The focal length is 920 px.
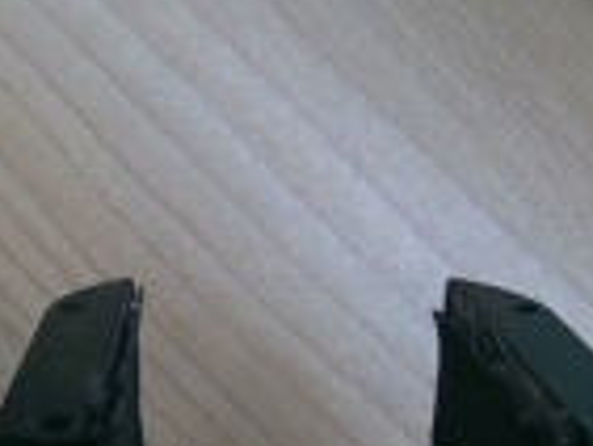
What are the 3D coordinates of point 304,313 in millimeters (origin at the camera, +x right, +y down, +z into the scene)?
(1, 16, 163)

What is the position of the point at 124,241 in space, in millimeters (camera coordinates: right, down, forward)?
(-31, 4, 162)

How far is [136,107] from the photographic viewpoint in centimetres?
16.6

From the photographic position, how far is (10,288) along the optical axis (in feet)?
0.521

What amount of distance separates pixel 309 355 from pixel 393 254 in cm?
2.3

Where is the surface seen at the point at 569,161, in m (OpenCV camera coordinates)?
(0.049, -0.010, 0.171)

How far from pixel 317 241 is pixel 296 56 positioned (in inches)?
1.34

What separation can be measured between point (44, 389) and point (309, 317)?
0.290ft

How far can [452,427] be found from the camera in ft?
0.334

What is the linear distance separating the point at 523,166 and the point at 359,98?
0.032m

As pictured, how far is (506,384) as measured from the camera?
0.086 m

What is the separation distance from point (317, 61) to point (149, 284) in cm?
5.1

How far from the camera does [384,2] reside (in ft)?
0.566

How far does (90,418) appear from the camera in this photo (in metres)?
0.074

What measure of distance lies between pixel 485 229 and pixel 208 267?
0.164 feet

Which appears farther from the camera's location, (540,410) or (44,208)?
(44,208)

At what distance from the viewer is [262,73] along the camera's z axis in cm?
16.9

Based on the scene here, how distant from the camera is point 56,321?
0.301 feet

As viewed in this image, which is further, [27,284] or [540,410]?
[27,284]

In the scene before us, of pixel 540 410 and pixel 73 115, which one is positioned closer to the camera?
pixel 540 410

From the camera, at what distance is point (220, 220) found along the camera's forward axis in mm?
164
